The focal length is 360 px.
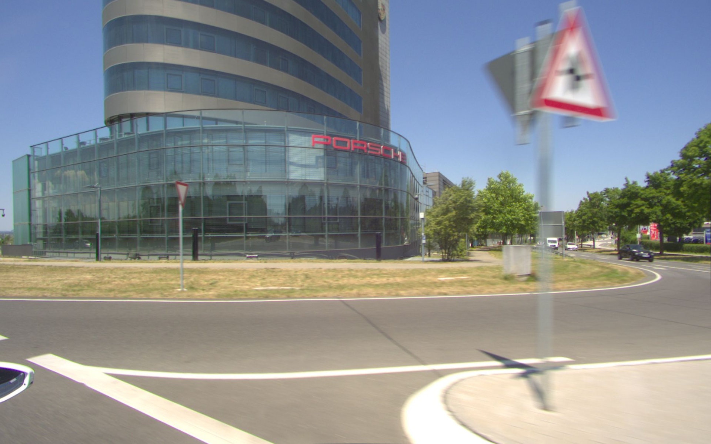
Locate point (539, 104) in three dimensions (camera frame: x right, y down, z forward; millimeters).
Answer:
(1165, -757, 2308)

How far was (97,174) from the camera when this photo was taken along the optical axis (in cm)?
2667

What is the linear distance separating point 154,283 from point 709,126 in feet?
166

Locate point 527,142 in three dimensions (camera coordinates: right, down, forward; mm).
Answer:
(1438, -696, 3058)

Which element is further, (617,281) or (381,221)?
(381,221)

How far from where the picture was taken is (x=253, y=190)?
77.1ft

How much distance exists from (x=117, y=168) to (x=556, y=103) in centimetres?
2955

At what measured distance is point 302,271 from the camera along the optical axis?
14758 mm

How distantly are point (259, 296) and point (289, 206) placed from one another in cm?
1469

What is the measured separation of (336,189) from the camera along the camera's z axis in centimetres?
2544

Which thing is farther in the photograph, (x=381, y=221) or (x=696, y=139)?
(x=696, y=139)

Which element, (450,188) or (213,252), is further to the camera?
(450,188)

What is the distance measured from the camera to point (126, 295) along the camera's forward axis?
352 inches

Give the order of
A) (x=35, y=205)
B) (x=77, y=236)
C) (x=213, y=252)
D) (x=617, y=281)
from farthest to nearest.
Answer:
(x=35, y=205) > (x=77, y=236) > (x=213, y=252) > (x=617, y=281)

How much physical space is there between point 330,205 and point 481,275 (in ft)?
44.5

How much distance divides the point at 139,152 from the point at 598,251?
268 ft

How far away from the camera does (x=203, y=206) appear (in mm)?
22793

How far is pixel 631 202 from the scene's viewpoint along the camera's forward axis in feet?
163

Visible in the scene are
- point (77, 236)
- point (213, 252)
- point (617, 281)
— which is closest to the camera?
point (617, 281)

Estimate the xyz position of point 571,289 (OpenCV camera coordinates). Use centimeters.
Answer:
(720, 194, 1214)

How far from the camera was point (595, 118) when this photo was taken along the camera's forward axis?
8.67 ft

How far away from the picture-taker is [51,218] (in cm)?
3052

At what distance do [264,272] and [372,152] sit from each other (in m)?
14.6
